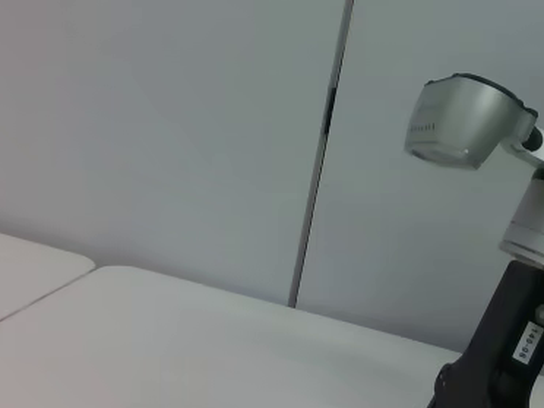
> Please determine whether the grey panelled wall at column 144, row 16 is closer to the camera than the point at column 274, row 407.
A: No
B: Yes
A
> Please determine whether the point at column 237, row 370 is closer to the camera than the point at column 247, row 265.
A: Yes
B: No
A
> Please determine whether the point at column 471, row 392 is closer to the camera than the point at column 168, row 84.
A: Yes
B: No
A
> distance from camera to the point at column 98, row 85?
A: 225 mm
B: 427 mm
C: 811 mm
C
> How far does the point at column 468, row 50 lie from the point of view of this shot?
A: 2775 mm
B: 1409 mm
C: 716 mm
C
